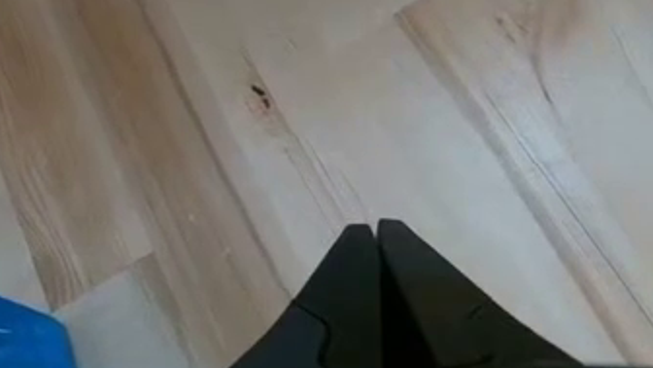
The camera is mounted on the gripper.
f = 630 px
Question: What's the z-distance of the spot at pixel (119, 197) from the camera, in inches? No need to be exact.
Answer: 9

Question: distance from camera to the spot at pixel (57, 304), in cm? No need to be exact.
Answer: 22

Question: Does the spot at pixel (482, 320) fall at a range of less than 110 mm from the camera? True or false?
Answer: True

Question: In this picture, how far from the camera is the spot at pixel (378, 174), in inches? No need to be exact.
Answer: 8

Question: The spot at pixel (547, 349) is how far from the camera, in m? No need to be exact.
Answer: 0.06

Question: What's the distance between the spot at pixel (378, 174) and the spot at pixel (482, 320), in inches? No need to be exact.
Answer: 6

